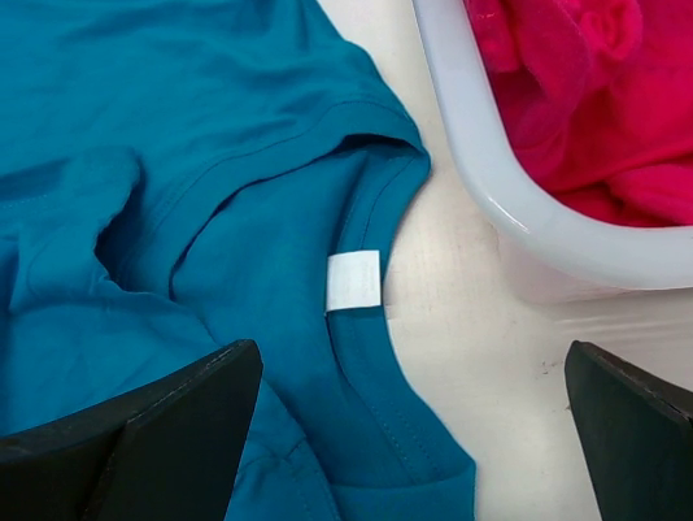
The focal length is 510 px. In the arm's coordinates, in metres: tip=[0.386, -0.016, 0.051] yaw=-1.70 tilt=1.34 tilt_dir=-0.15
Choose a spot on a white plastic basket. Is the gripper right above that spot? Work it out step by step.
White plastic basket: pixel (561, 254)
Where the gripper would land: (404, 391)
Error right in the picture ≈ 0.029 m
Error up in the picture ≈ 0.004 m
Picture right, in the arm's axes = (cos(yaw), sin(yaw)) = (cos(-1.70), sin(-1.70)) = (-0.129, -0.992)
Picture up, in the arm's axes = (-sin(yaw), cos(yaw)) = (0.992, -0.129)
Move = error right × picture right + error up × picture up = 0.029 × (-0.129, -0.992) + 0.004 × (0.992, -0.129) = (0.000, -0.029) m
Goal = tip + move = (0.386, -0.016) + (0.000, -0.029) = (0.386, -0.045) m
Distance to move = √(0.000² + (-0.029)²) = 0.029 m
Lined up (within 0.02 m)? 0.029 ≥ 0.02, so no
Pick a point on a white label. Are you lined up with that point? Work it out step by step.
White label: pixel (353, 279)
Where the gripper would land: (404, 391)
Error right in the picture ≈ -0.020 m
Error up in the picture ≈ 0.044 m
Picture right, in the arm's axes = (cos(yaw), sin(yaw)) = (cos(-1.70), sin(-1.70)) = (-0.129, -0.992)
Picture up, in the arm's axes = (-sin(yaw), cos(yaw)) = (0.992, -0.129)
Move = error right × picture right + error up × picture up = -0.020 × (-0.129, -0.992) + 0.044 × (0.992, -0.129) = (0.046, 0.014) m
Goal = tip + move = (0.386, -0.016) + (0.046, 0.014) = (0.432, -0.002) m
Distance to move = √(0.046² + 0.014²) = 0.048 m
Lined up (within 0.02 m)? 0.048 ≥ 0.02, so no
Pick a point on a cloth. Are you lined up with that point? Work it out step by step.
Cloth: pixel (665, 98)
Where the gripper would land: (404, 391)
Error right in the picture ≈ 0.110 m
Error up in the picture ≈ 0.120 m
Picture right, in the arm's axes = (cos(yaw), sin(yaw)) = (cos(-1.70), sin(-1.70)) = (-0.129, -0.992)
Picture up, in the arm's axes = (-sin(yaw), cos(yaw)) = (0.992, -0.129)
Move = error right × picture right + error up × picture up = 0.110 × (-0.129, -0.992) + 0.120 × (0.992, -0.129) = (0.105, -0.125) m
Goal = tip + move = (0.386, -0.016) + (0.105, -0.125) = (0.491, -0.141) m
Distance to move = √(0.105² + (-0.125)²) = 0.163 m
Lined up (within 0.02 m)? 0.163 ≥ 0.02, so no
